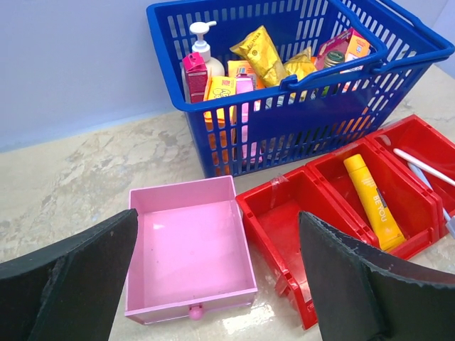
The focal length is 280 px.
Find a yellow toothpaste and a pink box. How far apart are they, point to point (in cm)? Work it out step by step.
Yellow toothpaste: pixel (391, 237), depth ≈ 41.8 cm
Pink box: pixel (190, 270), depth ≈ 39.5 cm
Gap in the image plane ≈ 30.5 cm
Depth gap = 41.8 - 39.5 = 2.3 cm
Total distance = sqrt(gap in the image plane^2 + depth gap^2) = sqrt(30.5^2 + 2.3^2) = 30.6 cm
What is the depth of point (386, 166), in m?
0.420
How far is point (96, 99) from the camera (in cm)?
55.0
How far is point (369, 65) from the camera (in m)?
0.342
